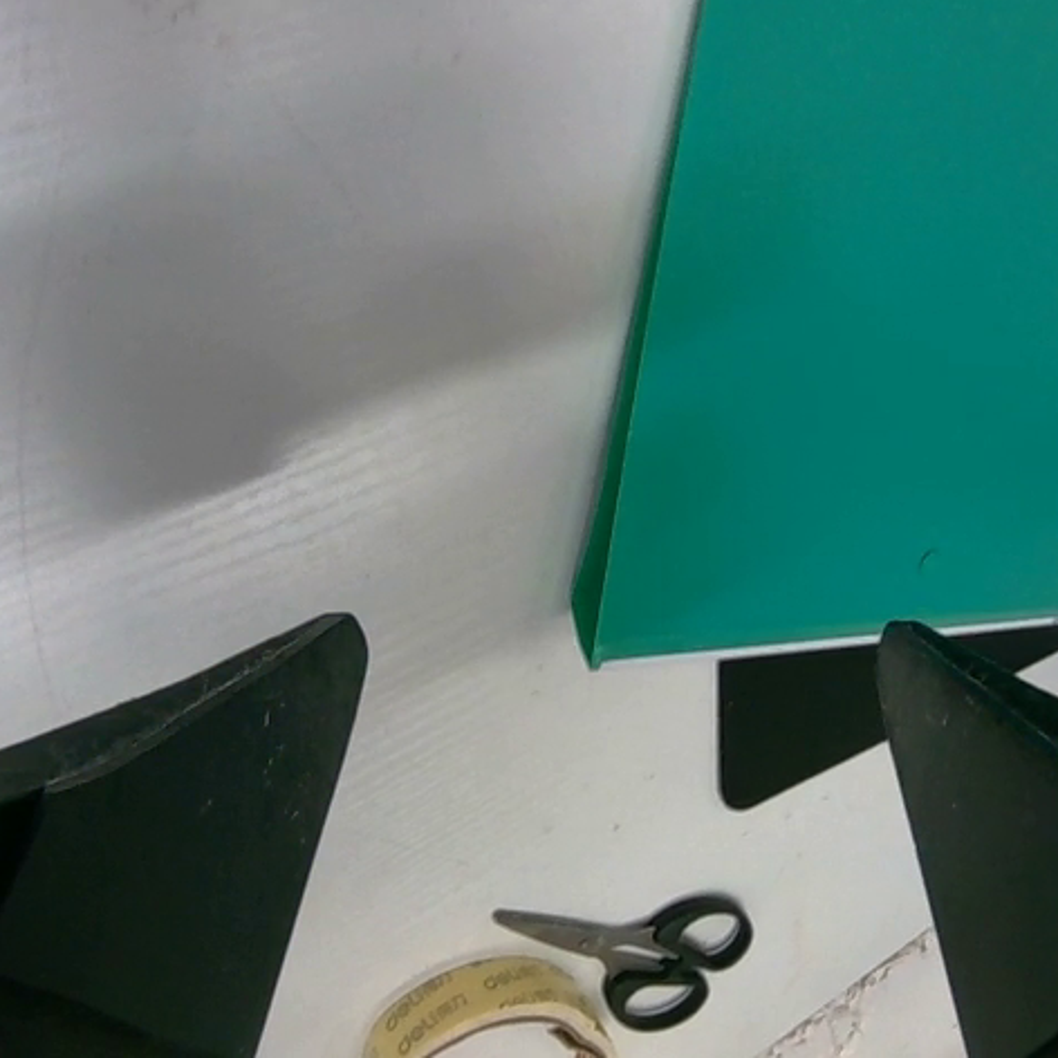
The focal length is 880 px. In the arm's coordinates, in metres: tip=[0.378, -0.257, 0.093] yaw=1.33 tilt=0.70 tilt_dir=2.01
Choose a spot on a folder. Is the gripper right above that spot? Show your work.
Folder: pixel (998, 297)
Spot straight below the gripper: (467, 495)
Error right in the picture ≈ 0.156 m
Error up in the picture ≈ 0.031 m
Picture right, in the arm's axes = (cos(yaw), sin(yaw)) = (cos(1.33), sin(1.33)) = (0.238, 0.971)
Picture up, in the arm's axes = (-sin(yaw), cos(yaw)) = (-0.971, 0.238)
Move = error right × picture right + error up × picture up = 0.156 × (0.238, 0.971) + 0.031 × (-0.971, 0.238) = (0.007, 0.159) m
Target = tip + move = (0.378, -0.257) + (0.007, 0.159) = (0.385, -0.098) m
Distance to move = √(0.007² + 0.159²) = 0.159 m
Lined up (within 0.02 m)? 0.159 ≥ 0.02, so no
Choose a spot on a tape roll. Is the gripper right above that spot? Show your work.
Tape roll: pixel (471, 1012)
Spot straight below the gripper: (467, 495)
Error right in the picture ≈ -0.018 m
Error up in the picture ≈ -0.160 m
Picture right, in the arm's axes = (cos(yaw), sin(yaw)) = (cos(1.33), sin(1.33)) = (0.238, 0.971)
Picture up, in the arm's axes = (-sin(yaw), cos(yaw)) = (-0.971, 0.238)
Move = error right × picture right + error up × picture up = -0.018 × (0.238, 0.971) + (-0.160) × (-0.971, 0.238) = (0.151, -0.056) m
Target = tip + move = (0.378, -0.257) + (0.151, -0.056) = (0.529, -0.313) m
Distance to move = √(0.151² + (-0.056)²) = 0.161 m
Lined up (within 0.02 m)? 0.161 ≥ 0.02, so no
